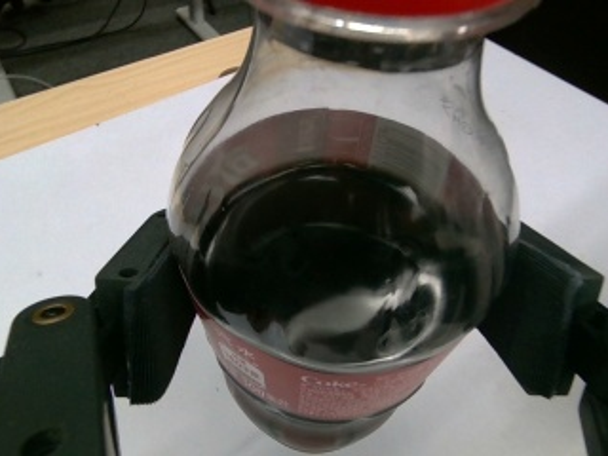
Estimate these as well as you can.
Q1. I'm wondering how far the spot at (430, 133) is from the cola bottle at (342, 276). In inches, please.
A1. 1.0 inches

Q2. Say which is more distant from the camera: the cola bottle at (342, 276) or the white tabletop at (10, 257).
A2. The white tabletop

Q3. Has the spot at (565, 149) got more than 5 inches of space between it and the camera? Yes or no?
A3. Yes

Q4. Estimate the distance from the camera to the spot at (582, 114). In inches, please.
A4. 14.6 inches

Q5. depth of the spot at (441, 261)
In inches, please.
A5. 2.7 inches

Q6. Is the distance from the camera to the spot at (550, 234) smaller than the distance from the camera to the spot at (310, 173)? Yes or no?
A6. No

